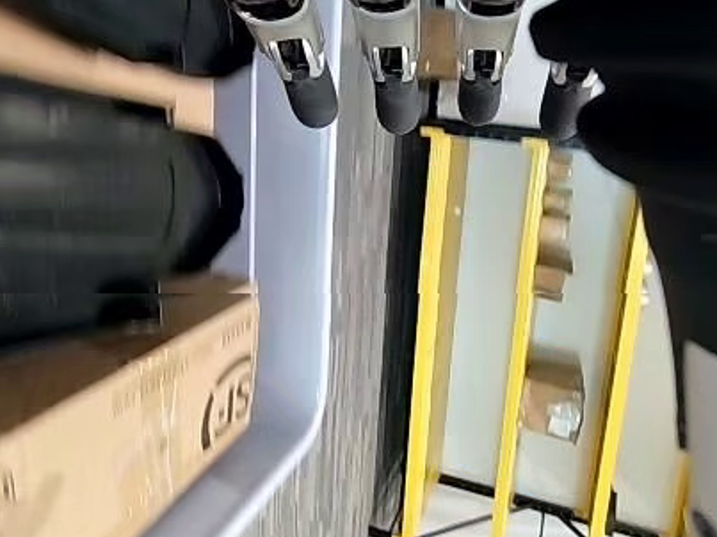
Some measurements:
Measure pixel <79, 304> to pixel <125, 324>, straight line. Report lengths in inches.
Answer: Just about 1.7 inches.
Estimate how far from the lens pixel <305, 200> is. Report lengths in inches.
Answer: The camera is 20.7 inches from pixel <305, 200>.
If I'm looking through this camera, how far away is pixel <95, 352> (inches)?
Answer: I'd say 15.0 inches.
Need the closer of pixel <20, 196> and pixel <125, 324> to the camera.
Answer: That's pixel <20, 196>.
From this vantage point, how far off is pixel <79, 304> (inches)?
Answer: I'd estimate 14.5 inches.
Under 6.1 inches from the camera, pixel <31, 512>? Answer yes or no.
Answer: No
